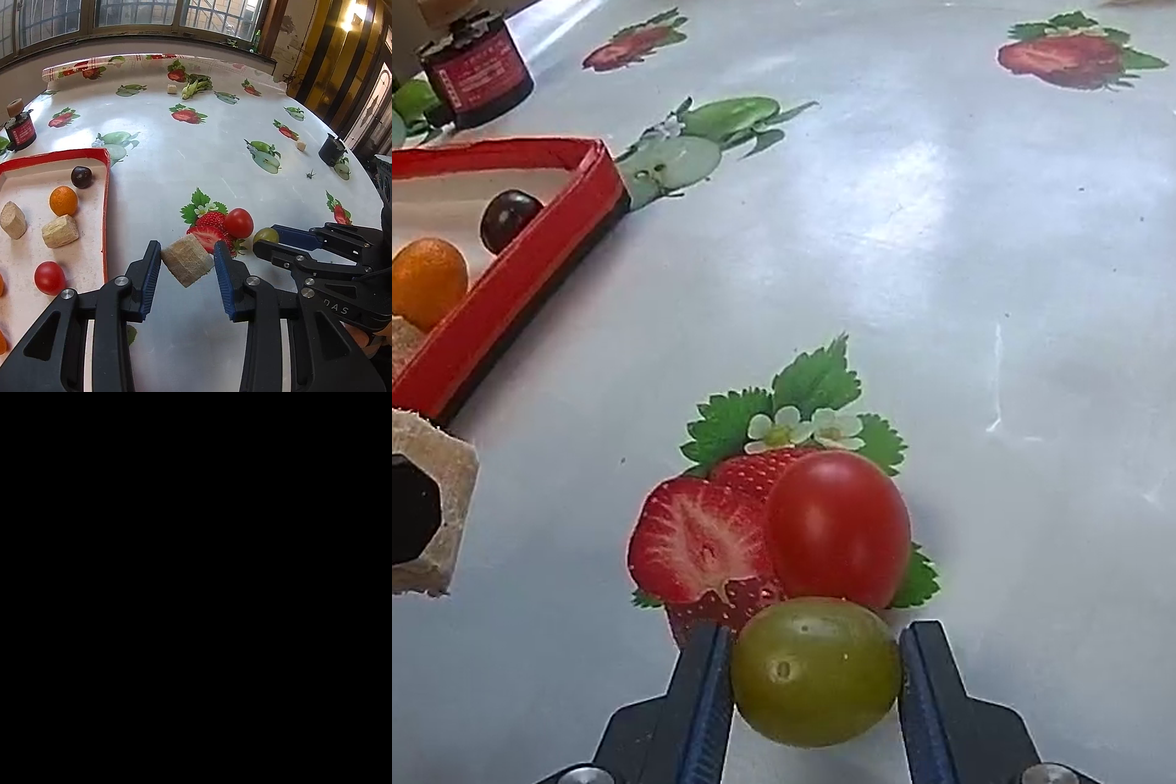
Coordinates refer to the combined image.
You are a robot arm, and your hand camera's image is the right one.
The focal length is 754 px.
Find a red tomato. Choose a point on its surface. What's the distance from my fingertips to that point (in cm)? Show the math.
Where the fingertips would meet: at (815, 656), depth ~ 12.9 cm
Red tomato: at (836, 532), depth ~ 14.1 cm
Forward = object depth - fingertip depth = 14.1 - 12.9 = 1.2 cm
Right of the fingertips ~ 0.4 cm
Down from the fingertips ~ -2.1 cm
Total distance = sqrt(forward**2 + right**2 + down**2) = sqrt(1.2**2 + 0.4**2 + (-2.1)**2) = 2.5 cm
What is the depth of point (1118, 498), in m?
0.16
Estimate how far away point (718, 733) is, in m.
0.10
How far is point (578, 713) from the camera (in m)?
0.16
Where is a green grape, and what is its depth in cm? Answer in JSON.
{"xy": [816, 671], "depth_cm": 11.4}
